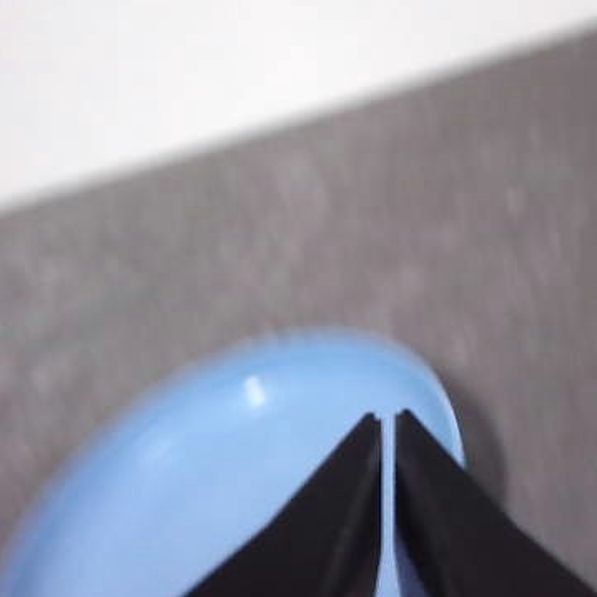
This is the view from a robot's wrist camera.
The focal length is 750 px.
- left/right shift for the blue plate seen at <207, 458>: left by 0.087 metres
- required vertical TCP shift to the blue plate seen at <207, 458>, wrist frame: down by 0.153 metres
